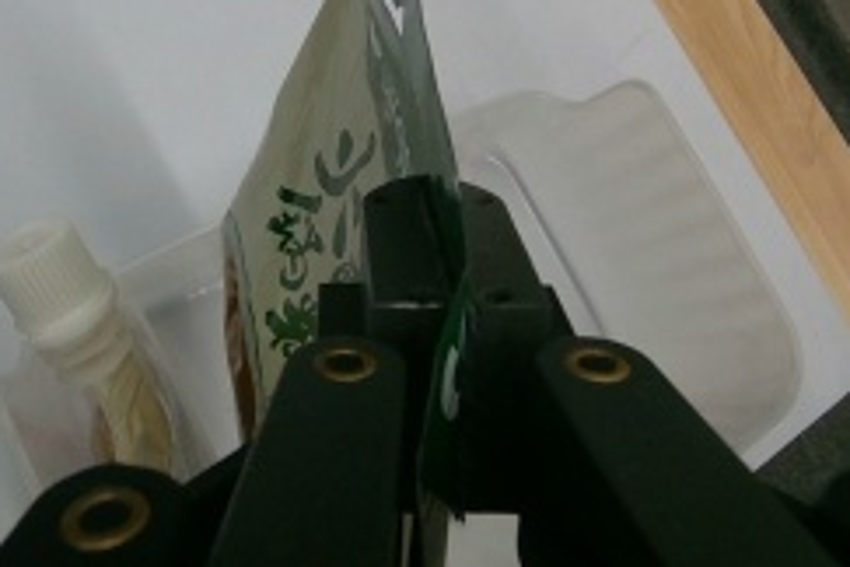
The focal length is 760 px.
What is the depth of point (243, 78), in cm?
32.7
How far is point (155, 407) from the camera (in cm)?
15.5
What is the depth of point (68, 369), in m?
0.138
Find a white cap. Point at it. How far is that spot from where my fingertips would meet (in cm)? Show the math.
Where the fingertips would meet: at (422, 249), depth ≈ 11.2 cm
White cap: at (50, 285), depth ≈ 13.2 cm
Ahead = object depth - fingertip depth = 13.2 - 11.2 = 2.0 cm
Right of the fingertips ≈ -6.3 cm
Down from the fingertips ≈ 0.8 cm
Distance = √(ahead² + right² + down²) = √(2.0² + (-6.3)² + 0.8²) = 6.7 cm
